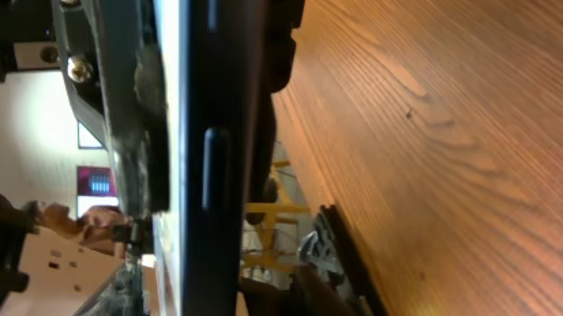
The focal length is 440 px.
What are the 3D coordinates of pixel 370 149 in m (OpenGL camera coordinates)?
(0.094, 0.011, -0.498)

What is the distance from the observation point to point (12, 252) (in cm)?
27.7

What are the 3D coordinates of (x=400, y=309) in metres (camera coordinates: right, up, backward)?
(0.110, -0.144, -0.449)

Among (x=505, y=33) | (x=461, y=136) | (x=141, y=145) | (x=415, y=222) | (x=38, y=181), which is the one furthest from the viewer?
(x=38, y=181)

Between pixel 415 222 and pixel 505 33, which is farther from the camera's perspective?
pixel 415 222

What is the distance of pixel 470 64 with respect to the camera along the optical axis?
1.186 feet

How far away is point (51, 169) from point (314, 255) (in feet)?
11.642

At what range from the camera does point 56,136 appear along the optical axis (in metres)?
3.547

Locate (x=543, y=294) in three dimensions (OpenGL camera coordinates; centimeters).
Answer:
(16.5, -8.6, -31.0)

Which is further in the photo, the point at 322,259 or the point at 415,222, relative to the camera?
the point at 322,259

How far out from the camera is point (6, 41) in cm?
11.0

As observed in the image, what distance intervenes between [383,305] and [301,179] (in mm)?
239

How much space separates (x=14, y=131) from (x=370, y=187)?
383.0 centimetres

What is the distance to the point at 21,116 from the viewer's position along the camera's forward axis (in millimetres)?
3516

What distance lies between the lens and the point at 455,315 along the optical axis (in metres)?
0.381

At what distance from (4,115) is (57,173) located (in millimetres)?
698

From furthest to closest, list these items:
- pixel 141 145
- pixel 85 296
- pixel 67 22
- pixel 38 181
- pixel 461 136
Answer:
pixel 38 181 → pixel 461 136 → pixel 85 296 → pixel 67 22 → pixel 141 145

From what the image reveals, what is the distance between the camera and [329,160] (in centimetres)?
58.8

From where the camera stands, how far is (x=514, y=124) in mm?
326

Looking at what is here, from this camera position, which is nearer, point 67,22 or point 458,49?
point 67,22

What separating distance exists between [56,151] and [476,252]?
12.395 feet

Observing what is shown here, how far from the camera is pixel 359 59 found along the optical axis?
518 mm

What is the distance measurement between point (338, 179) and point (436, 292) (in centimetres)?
19.4
